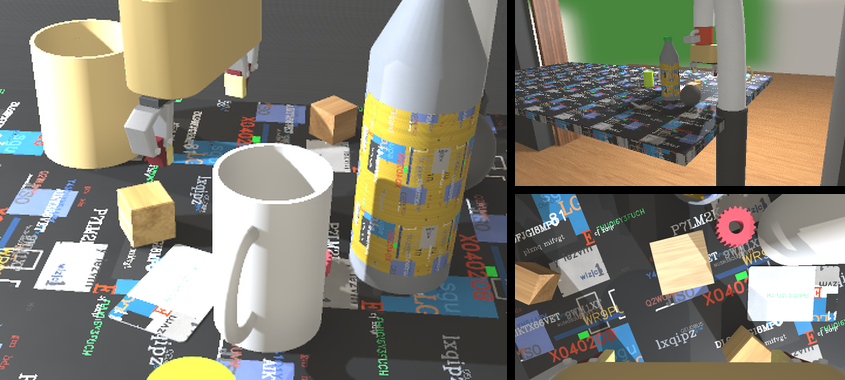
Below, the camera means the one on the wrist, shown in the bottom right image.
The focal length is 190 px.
The left/right displacement of the card relative to the tool tip is 101 mm to the right.
From the wrist cam's viewpoint, getting the tool on the card means going up.
To be in line with the block seen at (745, 348), the fingertips should slide 47 mm to the right.
The horizontal offset in the image from the tool tip to the gear is 48 mm to the right.
